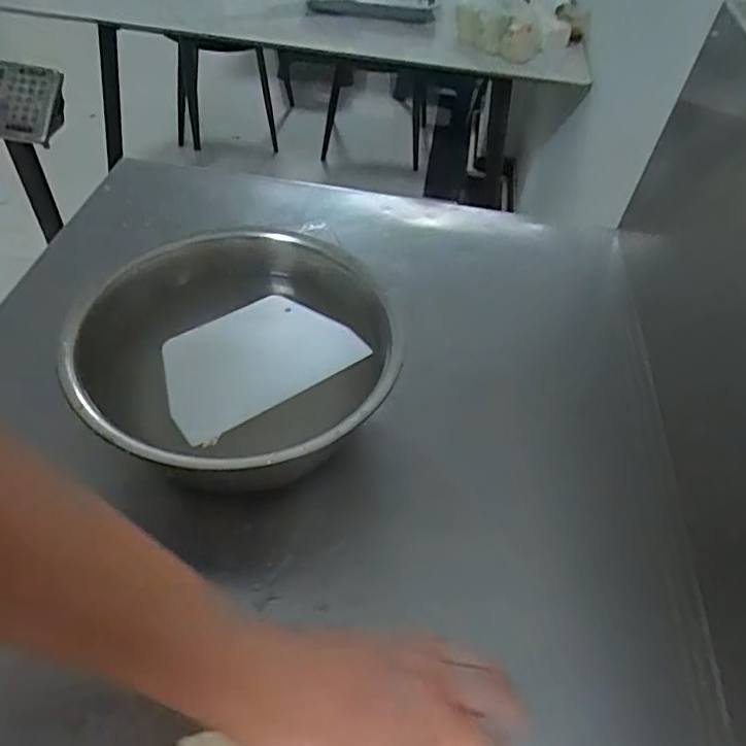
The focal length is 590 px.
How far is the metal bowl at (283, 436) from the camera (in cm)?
56.8
